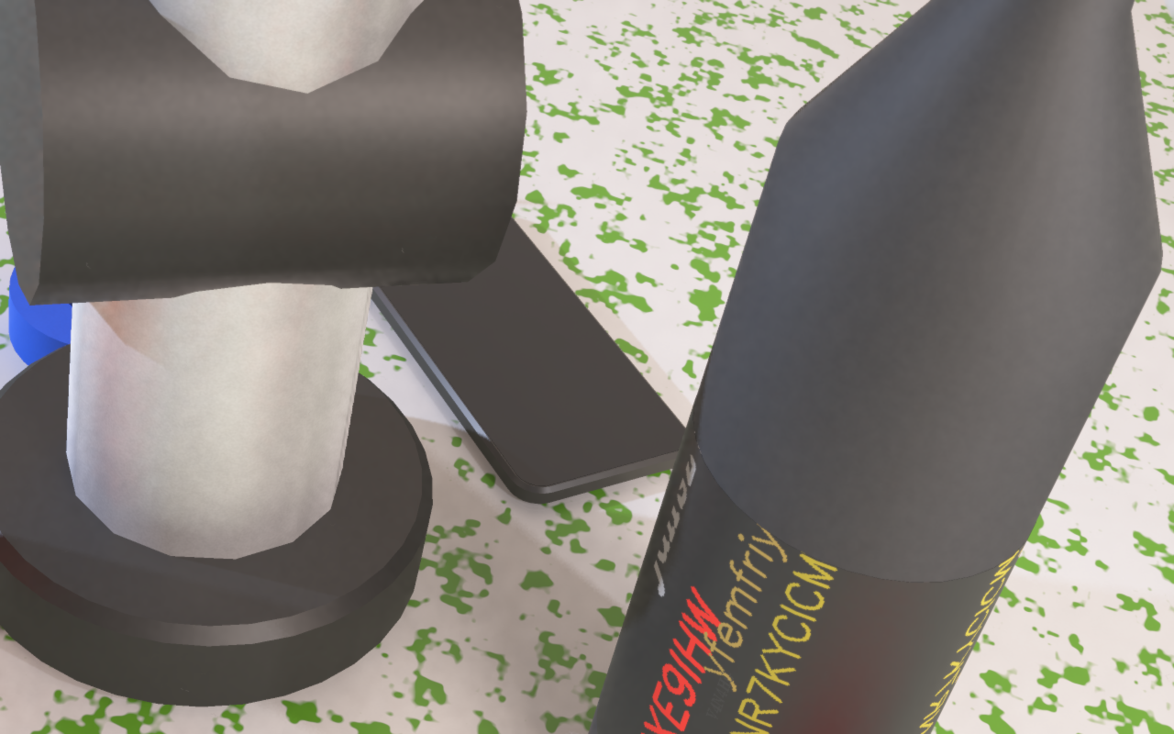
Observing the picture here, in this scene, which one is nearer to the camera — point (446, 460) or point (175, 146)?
point (175, 146)

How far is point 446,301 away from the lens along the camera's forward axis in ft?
2.36

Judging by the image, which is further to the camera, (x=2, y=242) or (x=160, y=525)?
(x=2, y=242)

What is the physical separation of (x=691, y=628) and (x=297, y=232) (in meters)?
0.14

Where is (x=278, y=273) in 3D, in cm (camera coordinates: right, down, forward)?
(-7.9, -2.4, 48.9)

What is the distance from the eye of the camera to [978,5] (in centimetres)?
38.4

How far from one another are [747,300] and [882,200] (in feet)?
0.16

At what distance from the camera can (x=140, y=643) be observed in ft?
1.78

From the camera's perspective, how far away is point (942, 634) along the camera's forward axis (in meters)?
0.46

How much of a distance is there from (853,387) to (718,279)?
37.2cm

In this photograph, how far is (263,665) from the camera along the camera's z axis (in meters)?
0.56

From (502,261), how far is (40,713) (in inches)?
10.62

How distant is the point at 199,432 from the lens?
20.84 inches

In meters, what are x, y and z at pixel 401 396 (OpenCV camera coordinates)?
(-0.066, 0.011, 0.686)

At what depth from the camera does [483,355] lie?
27.54 inches

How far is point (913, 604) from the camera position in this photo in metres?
0.45

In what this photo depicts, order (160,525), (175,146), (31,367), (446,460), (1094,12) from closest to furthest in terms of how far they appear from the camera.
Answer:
(1094,12), (175,146), (160,525), (31,367), (446,460)

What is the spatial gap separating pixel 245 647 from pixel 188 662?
17 millimetres

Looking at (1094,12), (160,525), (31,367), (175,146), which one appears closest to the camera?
(1094,12)

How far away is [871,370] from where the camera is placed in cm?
40.5

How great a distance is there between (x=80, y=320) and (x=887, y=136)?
25.0 centimetres

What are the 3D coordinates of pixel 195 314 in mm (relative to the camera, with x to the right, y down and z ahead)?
(-102, -14, 502)
